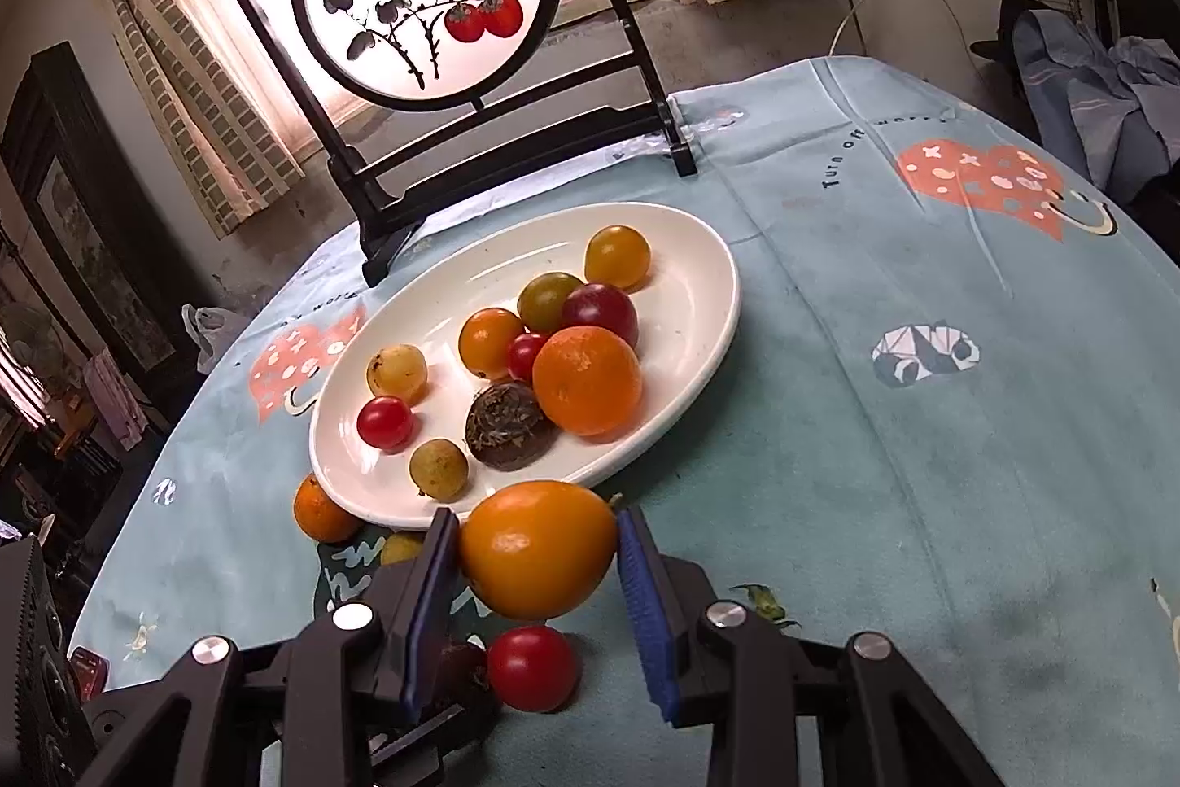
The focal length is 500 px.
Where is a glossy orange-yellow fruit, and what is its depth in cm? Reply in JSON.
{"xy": [537, 544], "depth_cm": 10.7}
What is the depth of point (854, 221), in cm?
23.9
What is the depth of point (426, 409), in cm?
29.0
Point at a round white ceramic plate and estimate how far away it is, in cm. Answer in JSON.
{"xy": [686, 305], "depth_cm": 25.7}
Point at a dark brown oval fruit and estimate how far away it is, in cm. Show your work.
Pixel: (509, 430)
Endpoints: (482, 392), (528, 463)
Size in the image = √((528 − 482)² + (463 − 392)²) = 85 px
Physical size ≈ 3.9 cm
Distance from the camera = focal length × physical size ÷ size in the image = 500 × 3.9 ÷ 85 = 22.9 cm
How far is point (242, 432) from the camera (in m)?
0.398
